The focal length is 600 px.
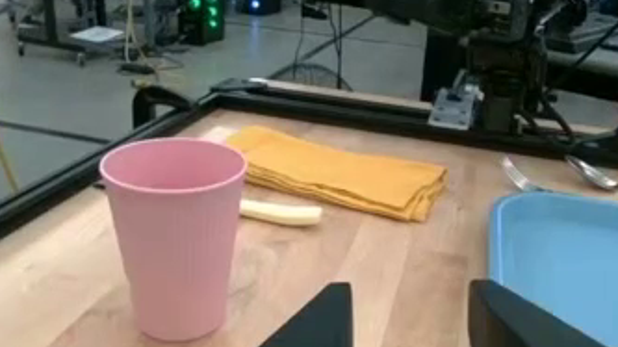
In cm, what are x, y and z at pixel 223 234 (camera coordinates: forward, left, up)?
(35.6, 4.9, -3.6)

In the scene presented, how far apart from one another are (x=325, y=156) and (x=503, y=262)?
24.1cm

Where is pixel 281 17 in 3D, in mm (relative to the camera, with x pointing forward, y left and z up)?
(5616, 244, 1428)

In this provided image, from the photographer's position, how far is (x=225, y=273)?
374 mm

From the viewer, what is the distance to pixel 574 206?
0.541 metres

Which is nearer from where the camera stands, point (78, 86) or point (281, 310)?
point (281, 310)

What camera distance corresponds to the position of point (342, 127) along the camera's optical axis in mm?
772

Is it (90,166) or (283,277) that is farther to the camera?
(90,166)

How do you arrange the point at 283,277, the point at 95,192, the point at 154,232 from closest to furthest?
the point at 154,232 → the point at 283,277 → the point at 95,192

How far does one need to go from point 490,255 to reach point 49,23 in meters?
4.362

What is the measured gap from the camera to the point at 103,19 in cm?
449.8

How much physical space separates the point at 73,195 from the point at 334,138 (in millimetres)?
308

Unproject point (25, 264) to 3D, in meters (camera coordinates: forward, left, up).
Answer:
(0.445, 0.204, -0.066)

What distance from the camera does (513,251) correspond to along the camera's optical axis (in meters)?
0.490

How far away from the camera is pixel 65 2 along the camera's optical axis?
15.146 feet

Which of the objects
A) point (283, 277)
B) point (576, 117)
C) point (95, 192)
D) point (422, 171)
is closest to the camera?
point (283, 277)

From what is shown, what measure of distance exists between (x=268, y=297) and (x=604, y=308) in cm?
24.2

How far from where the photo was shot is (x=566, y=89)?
0.972 m

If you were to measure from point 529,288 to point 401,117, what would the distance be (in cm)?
38.0

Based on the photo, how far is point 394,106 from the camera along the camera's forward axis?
0.815 meters

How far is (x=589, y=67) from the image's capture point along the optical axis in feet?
3.090

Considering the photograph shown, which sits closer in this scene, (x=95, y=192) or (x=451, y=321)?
(x=451, y=321)

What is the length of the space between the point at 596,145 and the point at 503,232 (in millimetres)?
263
